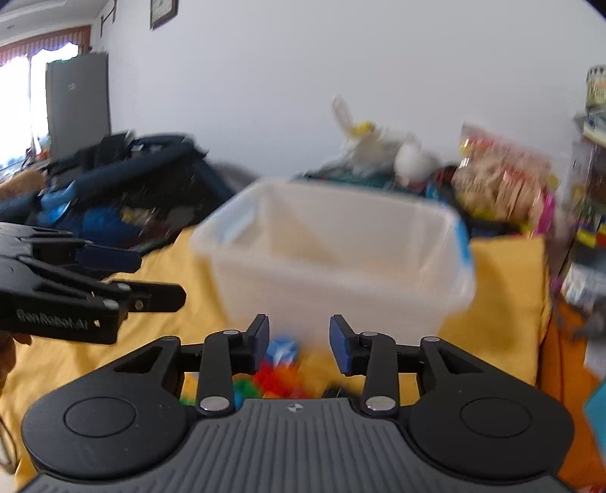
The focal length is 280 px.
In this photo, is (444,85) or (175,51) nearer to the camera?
(444,85)

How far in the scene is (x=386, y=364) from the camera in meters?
0.07

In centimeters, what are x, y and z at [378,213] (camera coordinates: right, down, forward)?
(9.8, -5.2, 34.1)

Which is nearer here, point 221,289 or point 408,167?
point 221,289

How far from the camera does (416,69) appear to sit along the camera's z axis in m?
0.52

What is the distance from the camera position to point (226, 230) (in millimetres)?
302

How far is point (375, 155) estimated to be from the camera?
0.60 metres

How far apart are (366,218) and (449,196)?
22.8 cm

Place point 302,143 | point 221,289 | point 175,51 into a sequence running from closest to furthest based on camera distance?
1. point 221,289
2. point 302,143
3. point 175,51

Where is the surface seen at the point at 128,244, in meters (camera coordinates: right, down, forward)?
(-0.520, -0.033, 0.744)

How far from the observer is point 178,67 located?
3.320ft

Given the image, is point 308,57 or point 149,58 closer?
point 308,57

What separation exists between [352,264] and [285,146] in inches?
24.39

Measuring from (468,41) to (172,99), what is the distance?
50.33 inches

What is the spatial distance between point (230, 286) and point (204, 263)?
0.16 m

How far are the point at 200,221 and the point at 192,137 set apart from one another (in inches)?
19.93

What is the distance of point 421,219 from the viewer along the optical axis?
0.32 metres

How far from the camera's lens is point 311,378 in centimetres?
27.2

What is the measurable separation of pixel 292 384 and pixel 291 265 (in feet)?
0.38

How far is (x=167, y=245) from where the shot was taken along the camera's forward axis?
730 millimetres

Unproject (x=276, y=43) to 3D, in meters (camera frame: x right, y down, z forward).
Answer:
(-0.075, -0.663, 0.706)

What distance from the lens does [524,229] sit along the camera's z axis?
39.3cm

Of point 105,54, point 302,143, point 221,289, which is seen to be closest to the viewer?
point 221,289
